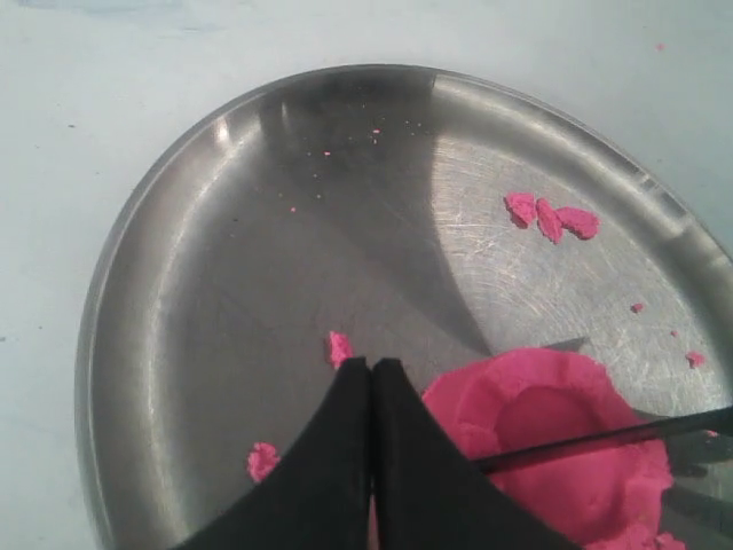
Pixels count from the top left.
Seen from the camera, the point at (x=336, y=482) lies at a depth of 7.2 centimeters.
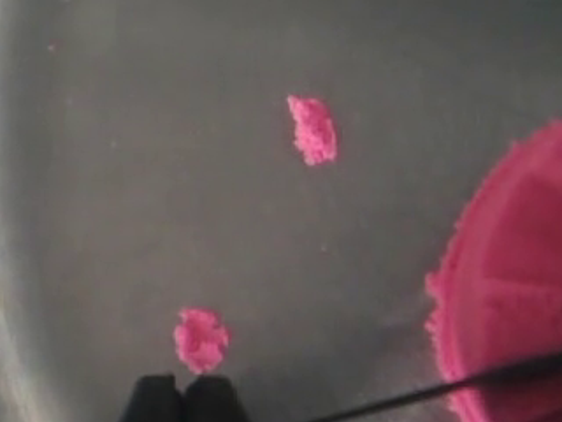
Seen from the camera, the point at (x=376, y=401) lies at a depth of 14.6 centimeters.
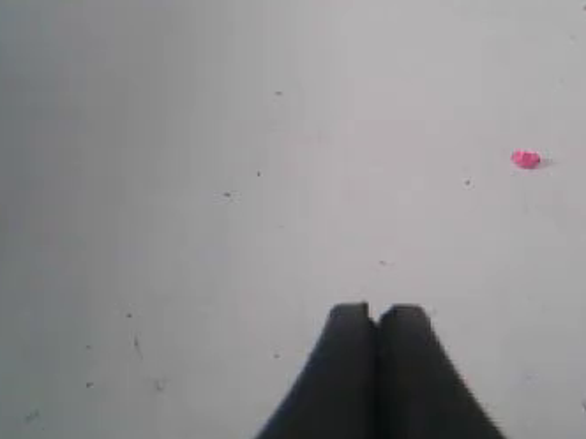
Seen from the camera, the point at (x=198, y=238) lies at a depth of 28.9 centimeters.
